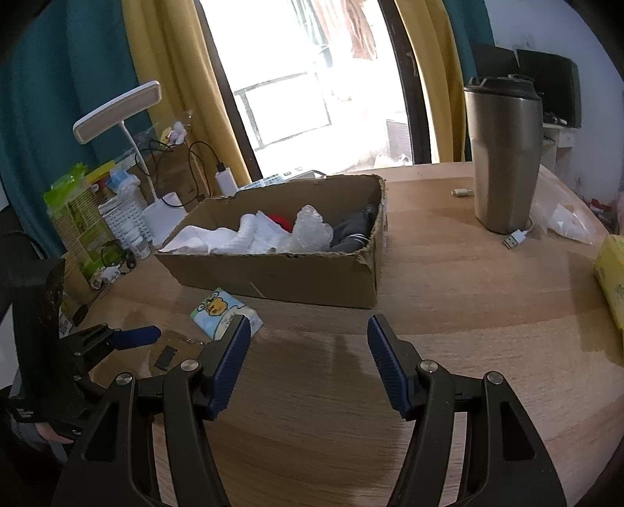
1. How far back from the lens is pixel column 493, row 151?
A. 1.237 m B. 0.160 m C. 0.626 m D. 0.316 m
B
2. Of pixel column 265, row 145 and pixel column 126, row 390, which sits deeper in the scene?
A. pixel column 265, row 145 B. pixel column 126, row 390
A
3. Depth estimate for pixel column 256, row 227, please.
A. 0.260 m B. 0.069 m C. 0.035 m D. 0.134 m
A
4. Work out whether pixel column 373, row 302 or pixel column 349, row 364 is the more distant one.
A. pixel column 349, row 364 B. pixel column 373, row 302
B
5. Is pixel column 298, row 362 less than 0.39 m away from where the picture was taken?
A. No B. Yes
B
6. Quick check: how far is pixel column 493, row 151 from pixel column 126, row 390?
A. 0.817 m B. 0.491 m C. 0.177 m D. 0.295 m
D
